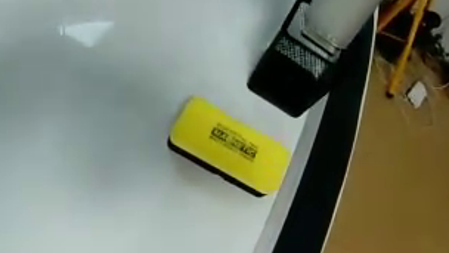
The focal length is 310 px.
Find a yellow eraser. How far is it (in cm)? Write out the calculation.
Location: (206, 135)
Edge pixels: (177, 118), (282, 178)
Span in the image = √((282 - 177)² + (178 - 118)²) = 121 px
True span ≈ 11.0 cm
Distance = focal length · true span / span in the image = 310 · 11.0 / 121 = 28.2 cm
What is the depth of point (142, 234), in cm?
25.7
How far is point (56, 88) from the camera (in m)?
0.28
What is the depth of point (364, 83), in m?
0.41
